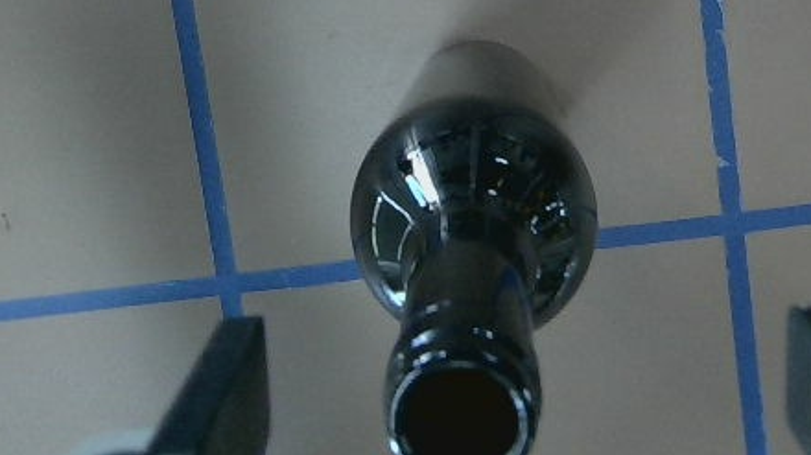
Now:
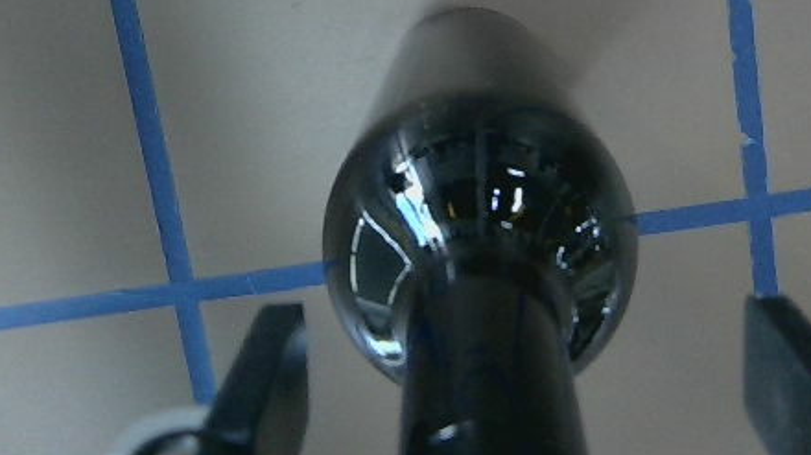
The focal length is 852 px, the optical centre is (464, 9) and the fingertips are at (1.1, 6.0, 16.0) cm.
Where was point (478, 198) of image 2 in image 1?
[468, 176]
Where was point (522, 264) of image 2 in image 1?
[503, 222]
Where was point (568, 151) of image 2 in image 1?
[546, 149]
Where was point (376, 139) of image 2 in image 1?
[393, 134]
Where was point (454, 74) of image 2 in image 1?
[459, 86]
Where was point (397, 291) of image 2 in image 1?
[403, 248]
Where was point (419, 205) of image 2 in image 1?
[423, 180]
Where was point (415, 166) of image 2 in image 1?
[423, 154]
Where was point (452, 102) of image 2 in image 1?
[454, 104]
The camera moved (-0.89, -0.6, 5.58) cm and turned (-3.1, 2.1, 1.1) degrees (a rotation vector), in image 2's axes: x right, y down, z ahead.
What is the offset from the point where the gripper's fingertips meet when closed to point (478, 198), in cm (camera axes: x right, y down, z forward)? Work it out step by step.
Same point in image 1: (468, 176)
Lens distortion: small
With the camera's turn undone = (468, 176) rotated by (3.1, -2.1, -1.1) degrees = (440, 129)
Parallax in y = 129 − 198 = -69 px
Pixels from centre = 129 − 9 = 120 px
Depth = (focal length × move down − pixels from centre × move ahead) ÷ parallax = (852 × (-0.6) − 120 × 5.58) ÷ (-69) = (-511.2 − 669.6) ÷ (-69) = -1180.8 ÷ (-69) = 17.1 cm
Right of the camera = (x − centre x) × depth ÷ focal length = (478 − 464) × 17.1 ÷ 852 = 0.3 cm
Down from the camera = (y − centre y) × depth ÷ focal length = (198 − 9) × 17.1 ÷ 852 = 3.8 cm
Offset = (right, down, depth) − fingertips = (0.3, 3.8, 17.1) − (1.1, 6.0, 16.0) = (-0.8, -2.2, 1.1) cm
Between the fingers? no
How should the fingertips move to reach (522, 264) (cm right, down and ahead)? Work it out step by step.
Same point in image 1: (503, 222)
Lens distortion: small
With the camera's turn undone = (503, 222) rotated by (3.1, -2.1, -1.1) degrees = (475, 173)
Parallax in y = 173 − 264 = -91 px
Pixels from centre = 173 − 9 = 164 px
Depth = (focal length × move down − pixels from centre × move ahead) ÷ parallax = (852 × (-0.6) − 164 × 5.58) ÷ (-91) = (-511.2 − 915.12) ÷ (-91) = -1426.32 ÷ (-91) = 15.7 cm
Right of the camera = (x − centre x) × depth ÷ focal length = (522 − 464) × 15.7 ÷ 852 = 1.1 cm
Down from the camera = (y − centre y) × depth ÷ focal length = (264 − 9) × 15.7 ÷ 852 = 4.7 cm
Offset = (right, down, depth) − fingertips = (1.1, 4.7, 15.7) − (1.1, 6.0, 16.0) = (0.0, -1.3, -0.3) cm
Between the fingers? maybe
